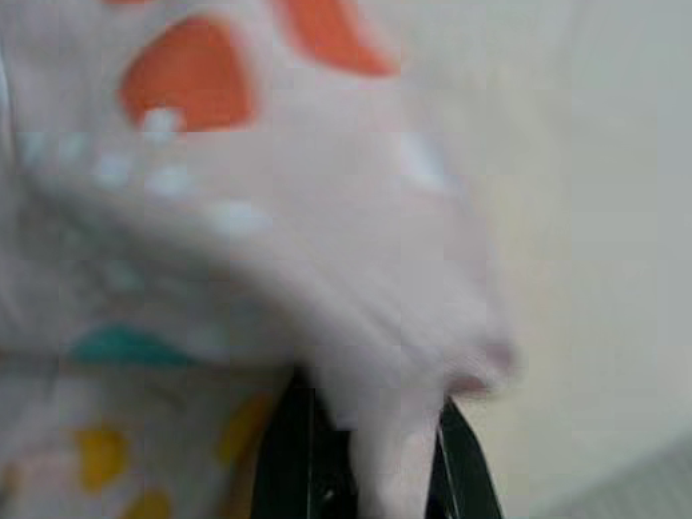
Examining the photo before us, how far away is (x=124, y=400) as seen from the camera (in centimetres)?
10.5

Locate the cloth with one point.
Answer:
(195, 211)

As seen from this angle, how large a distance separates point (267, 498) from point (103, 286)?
0.052m

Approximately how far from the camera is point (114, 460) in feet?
0.356

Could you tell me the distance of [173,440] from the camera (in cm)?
10.3

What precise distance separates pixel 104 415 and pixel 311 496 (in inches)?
2.33

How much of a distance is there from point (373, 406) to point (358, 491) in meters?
0.011

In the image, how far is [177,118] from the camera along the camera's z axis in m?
0.080

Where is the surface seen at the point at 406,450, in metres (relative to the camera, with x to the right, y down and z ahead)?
(0.008, 0.025, 0.073)

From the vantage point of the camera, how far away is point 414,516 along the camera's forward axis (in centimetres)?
6.9

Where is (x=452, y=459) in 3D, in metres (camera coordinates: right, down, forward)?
(0.013, 0.025, 0.069)

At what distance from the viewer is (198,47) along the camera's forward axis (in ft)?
0.287

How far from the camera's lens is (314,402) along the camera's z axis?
0.239ft

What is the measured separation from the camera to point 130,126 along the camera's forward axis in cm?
8.3

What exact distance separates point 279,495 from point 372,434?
0.047 feet
